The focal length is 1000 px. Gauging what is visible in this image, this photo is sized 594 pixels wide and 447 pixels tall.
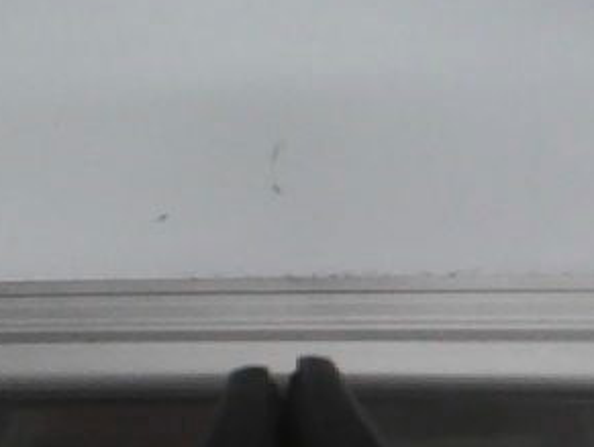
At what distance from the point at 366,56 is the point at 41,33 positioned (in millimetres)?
65

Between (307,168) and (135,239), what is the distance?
3.5cm

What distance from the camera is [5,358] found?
186 millimetres

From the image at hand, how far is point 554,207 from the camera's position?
0.589ft

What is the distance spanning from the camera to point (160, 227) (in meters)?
0.187

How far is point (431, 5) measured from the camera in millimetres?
188

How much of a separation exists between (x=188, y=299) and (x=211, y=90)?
4.0 cm

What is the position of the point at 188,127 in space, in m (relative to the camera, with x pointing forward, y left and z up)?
(0.190, 0.021, 0.018)

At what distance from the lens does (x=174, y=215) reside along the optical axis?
0.188 metres

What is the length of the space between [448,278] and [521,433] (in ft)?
0.143

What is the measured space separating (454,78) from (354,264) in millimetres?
39

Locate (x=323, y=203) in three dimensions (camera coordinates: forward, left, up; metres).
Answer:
(0.185, -0.005, 0.004)

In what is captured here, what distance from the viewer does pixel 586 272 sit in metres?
0.177

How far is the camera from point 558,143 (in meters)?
0.181

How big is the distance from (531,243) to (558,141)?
1.9 cm

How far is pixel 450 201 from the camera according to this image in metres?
0.182

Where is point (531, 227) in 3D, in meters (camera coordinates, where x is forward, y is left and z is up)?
(0.179, -0.042, -0.001)

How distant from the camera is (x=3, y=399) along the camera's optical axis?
0.625 ft
